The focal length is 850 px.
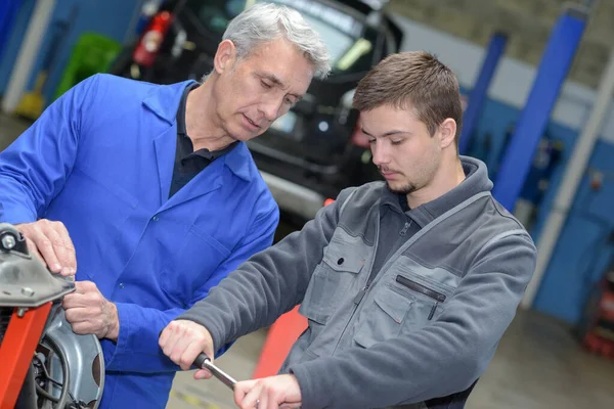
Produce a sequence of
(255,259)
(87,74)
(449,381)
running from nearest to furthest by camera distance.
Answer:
(449,381) → (255,259) → (87,74)

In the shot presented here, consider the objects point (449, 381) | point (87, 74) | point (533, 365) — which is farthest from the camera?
point (87, 74)

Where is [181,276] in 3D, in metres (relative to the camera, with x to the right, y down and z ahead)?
(-0.32, 0.18, 2.14)

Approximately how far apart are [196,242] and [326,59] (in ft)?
1.85

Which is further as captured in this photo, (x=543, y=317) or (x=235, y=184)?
(x=543, y=317)

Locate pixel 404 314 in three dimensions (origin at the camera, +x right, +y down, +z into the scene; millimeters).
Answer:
(197, 222, 1718)

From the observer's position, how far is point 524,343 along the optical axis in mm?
7953

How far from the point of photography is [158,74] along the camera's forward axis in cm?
496

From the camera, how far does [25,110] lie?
9.40 meters

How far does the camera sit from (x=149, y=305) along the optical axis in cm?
213

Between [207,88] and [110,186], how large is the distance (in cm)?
36

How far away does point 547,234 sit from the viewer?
10570mm

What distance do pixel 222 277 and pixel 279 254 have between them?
0.30 m

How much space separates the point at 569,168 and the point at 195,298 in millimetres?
8921

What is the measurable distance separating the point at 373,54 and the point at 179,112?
3078 millimetres

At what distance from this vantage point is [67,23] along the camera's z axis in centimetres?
992

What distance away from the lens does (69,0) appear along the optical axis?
33.0ft

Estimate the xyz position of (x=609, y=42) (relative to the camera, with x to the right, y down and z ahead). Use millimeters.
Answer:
(3931, -2109, 11078)

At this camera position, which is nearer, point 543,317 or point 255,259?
point 255,259

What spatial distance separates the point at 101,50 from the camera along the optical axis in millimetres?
9312

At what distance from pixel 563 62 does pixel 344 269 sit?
3.81 m

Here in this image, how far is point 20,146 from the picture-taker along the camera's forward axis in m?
2.02

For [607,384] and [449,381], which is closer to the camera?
[449,381]
